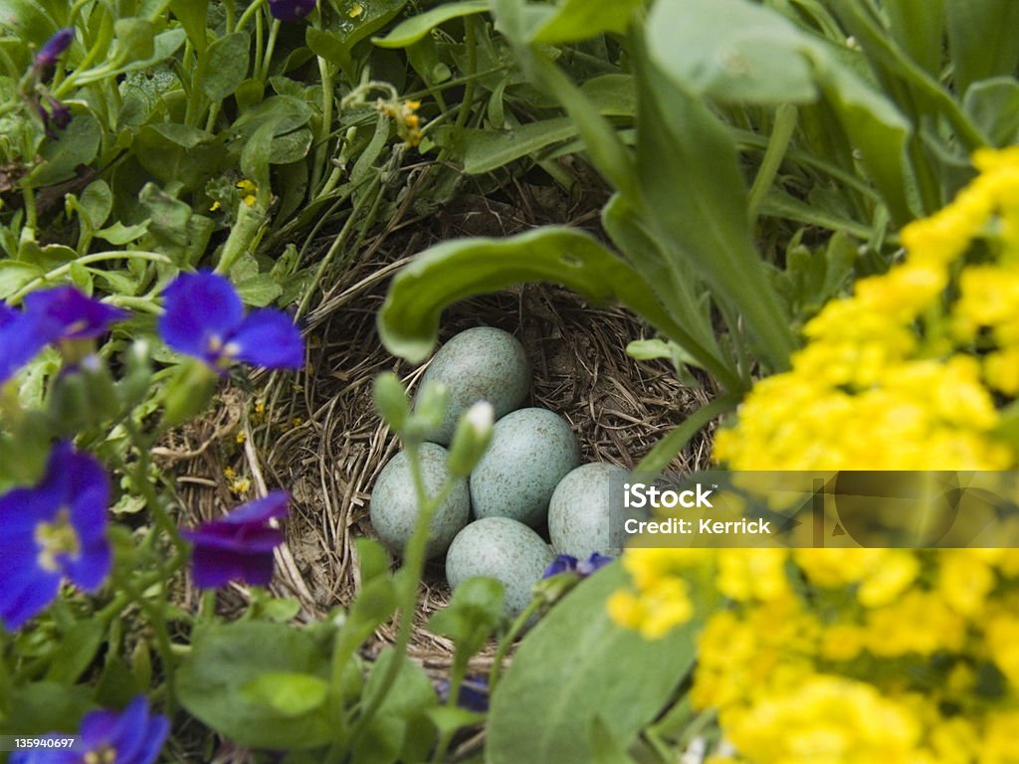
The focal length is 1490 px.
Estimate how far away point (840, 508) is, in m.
0.237
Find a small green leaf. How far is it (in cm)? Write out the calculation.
Pixel: (249, 694)
Edges: (187, 656), (334, 715)
Size in pixels = √((334 − 187)² + (715 − 656)²) = 158 px
Real size ≈ 2.6 cm
Depth = focal length × real size / size in pixels = 1490 × 2.6 / 158 = 24.5 cm
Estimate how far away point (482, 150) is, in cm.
33.8
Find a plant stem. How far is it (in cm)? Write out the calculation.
Pixel: (771, 158)
Edges: (750, 223), (792, 103)
Size in pixels = √((792 − 750)² + (223 − 103)²) = 127 px
Real size ≈ 2.5 cm
Depth = focal length × real size / size in pixels = 1490 × 2.5 / 127 = 29.3 cm
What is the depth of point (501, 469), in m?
0.371
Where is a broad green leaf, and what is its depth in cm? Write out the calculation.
Pixel: (507, 272)
Edges: (390, 287), (644, 285)
Size in pixels = √((644 − 390)² + (287 − 285)²) = 254 px
Real size ≈ 4.5 cm
Depth = focal length × real size / size in pixels = 1490 × 4.5 / 254 = 26.4 cm
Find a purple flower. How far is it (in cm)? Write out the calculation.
Pixel: (226, 326)
Edges: (165, 301), (304, 356)
Size in pixels = √((304 − 165)² + (356 − 301)²) = 149 px
Real size ≈ 2.7 cm
Depth = focal length × real size / size in pixels = 1490 × 2.7 / 149 = 27.0 cm
